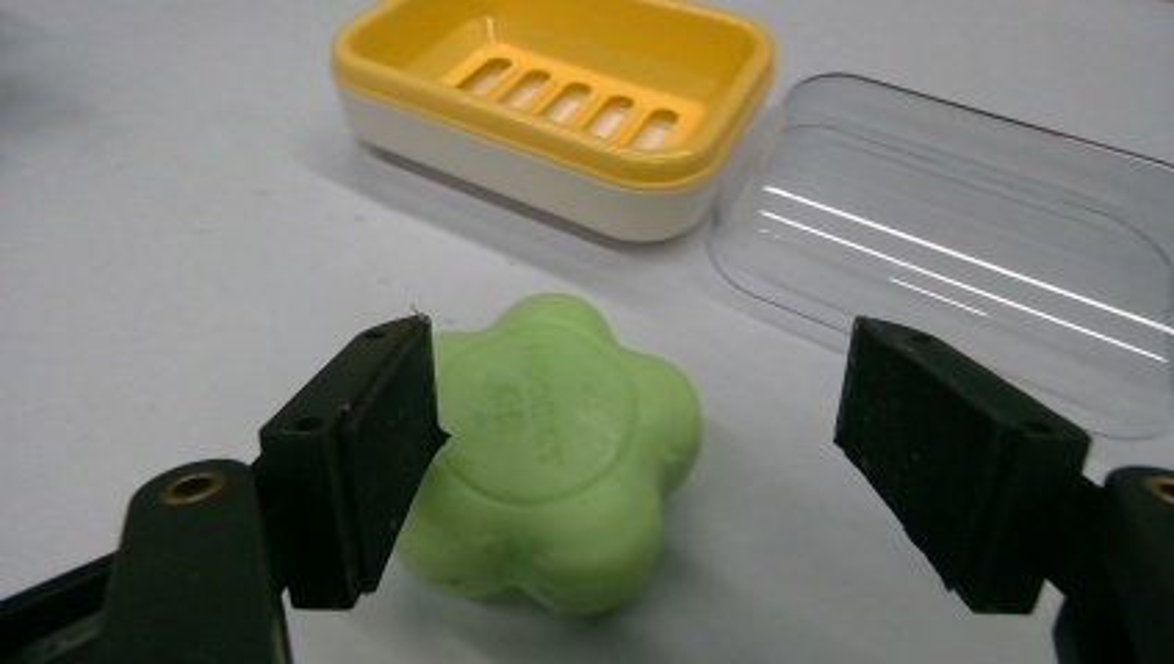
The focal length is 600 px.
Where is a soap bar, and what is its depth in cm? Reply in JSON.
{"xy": [563, 444], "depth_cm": 10.7}
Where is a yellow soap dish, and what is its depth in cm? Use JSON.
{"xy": [555, 103], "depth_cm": 22.3}
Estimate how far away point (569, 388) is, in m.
0.11
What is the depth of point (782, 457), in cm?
14.5
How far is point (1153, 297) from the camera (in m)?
0.18
